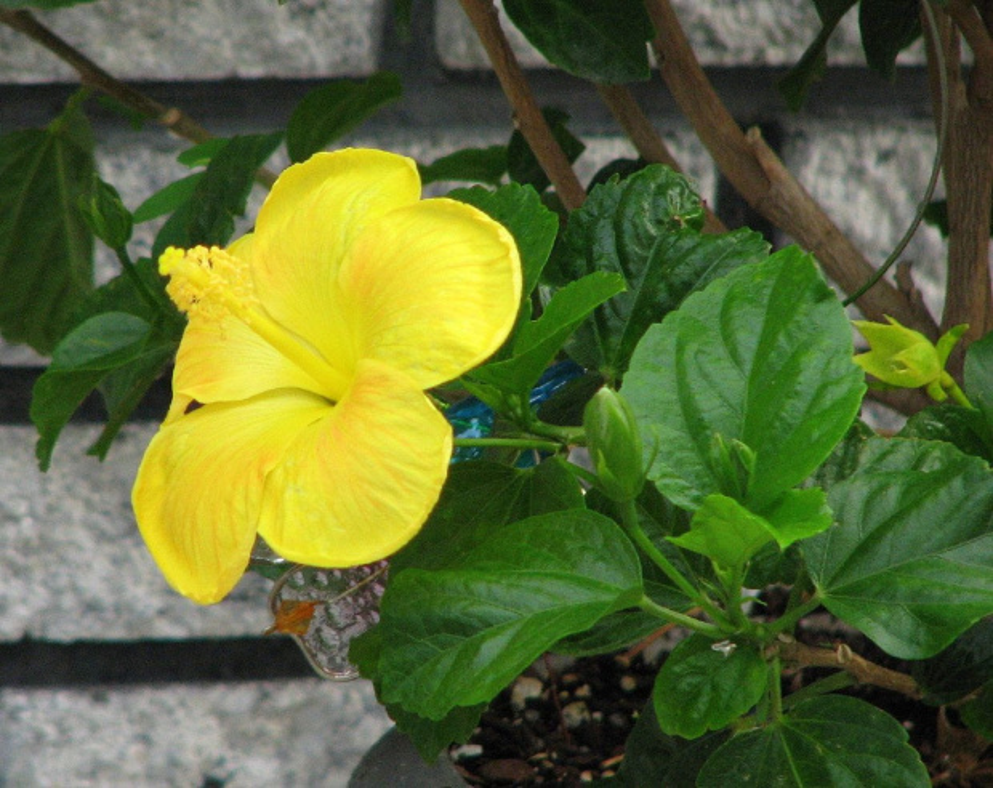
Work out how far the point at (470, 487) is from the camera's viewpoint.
503 millimetres
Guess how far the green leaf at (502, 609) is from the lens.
448 millimetres
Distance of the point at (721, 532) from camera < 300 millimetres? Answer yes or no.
No
